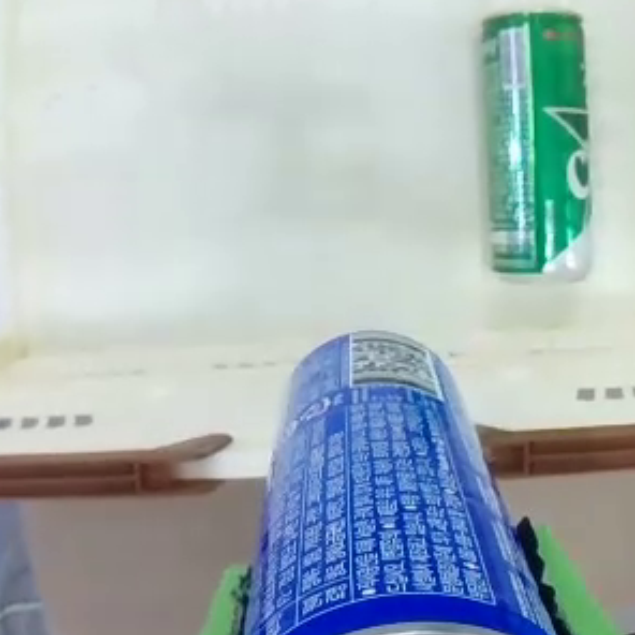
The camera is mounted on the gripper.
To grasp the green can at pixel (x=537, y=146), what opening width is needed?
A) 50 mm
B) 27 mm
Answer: A
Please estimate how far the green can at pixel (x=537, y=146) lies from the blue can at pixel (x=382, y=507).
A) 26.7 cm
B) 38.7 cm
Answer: A
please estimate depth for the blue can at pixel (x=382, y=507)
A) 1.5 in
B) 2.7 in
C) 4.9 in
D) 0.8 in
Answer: C
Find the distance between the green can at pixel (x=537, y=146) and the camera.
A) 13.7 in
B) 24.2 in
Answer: A
